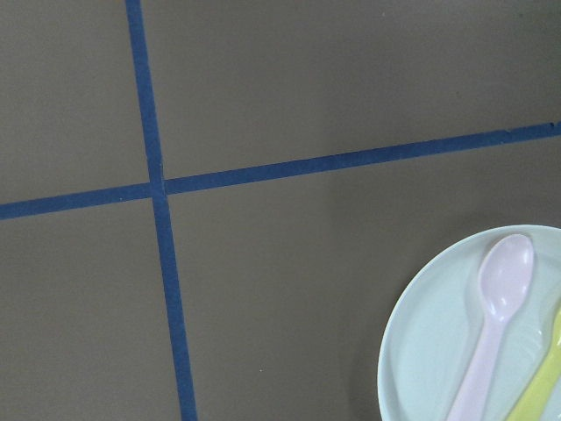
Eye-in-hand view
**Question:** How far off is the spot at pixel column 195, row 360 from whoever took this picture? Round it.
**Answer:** That's 0.25 m.

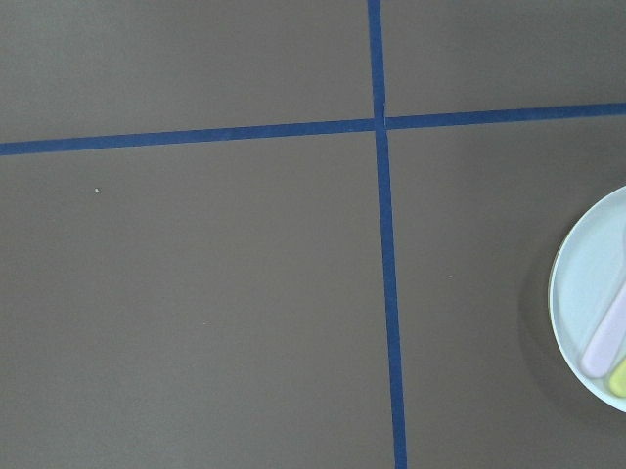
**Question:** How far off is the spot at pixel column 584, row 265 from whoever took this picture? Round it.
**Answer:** That's 0.36 m.

